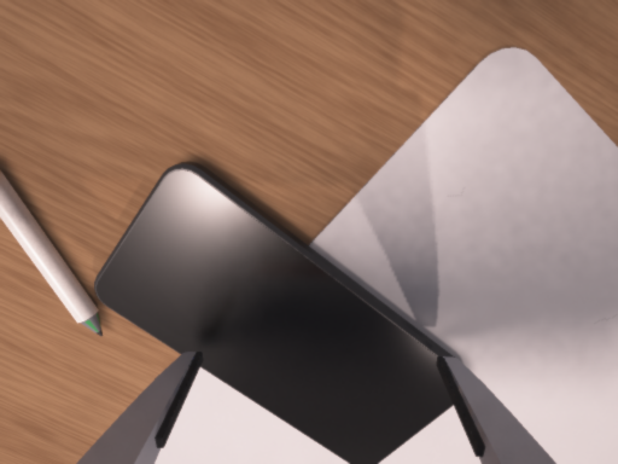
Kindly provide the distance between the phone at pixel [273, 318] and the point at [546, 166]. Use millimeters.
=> It's about 113 millimeters.
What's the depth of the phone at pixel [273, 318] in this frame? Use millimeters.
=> Depth: 142 millimeters.
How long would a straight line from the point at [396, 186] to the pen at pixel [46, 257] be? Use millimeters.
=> It comes to 138 millimeters.
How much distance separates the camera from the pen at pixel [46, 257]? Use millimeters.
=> Estimated at 141 millimeters.
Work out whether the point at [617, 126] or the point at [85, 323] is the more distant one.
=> I'd go with the point at [85, 323].
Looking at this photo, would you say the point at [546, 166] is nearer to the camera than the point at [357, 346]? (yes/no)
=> yes
